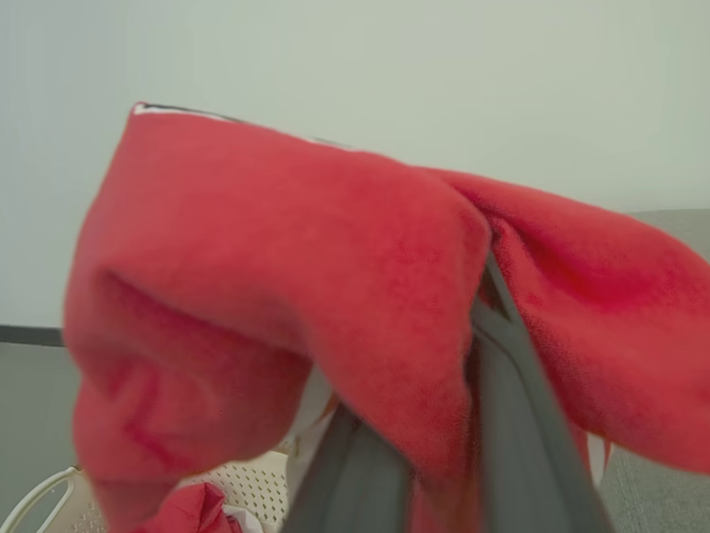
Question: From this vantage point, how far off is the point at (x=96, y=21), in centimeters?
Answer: 57.1 cm

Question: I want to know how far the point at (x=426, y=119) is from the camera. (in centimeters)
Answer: 52.1 cm

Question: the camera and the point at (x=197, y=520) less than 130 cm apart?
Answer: yep

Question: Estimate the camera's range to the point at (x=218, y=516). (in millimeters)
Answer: 551 mm

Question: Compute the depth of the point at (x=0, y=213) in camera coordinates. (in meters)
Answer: 0.815 m

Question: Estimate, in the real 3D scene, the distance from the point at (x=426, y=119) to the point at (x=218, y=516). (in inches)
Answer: 20.2 in

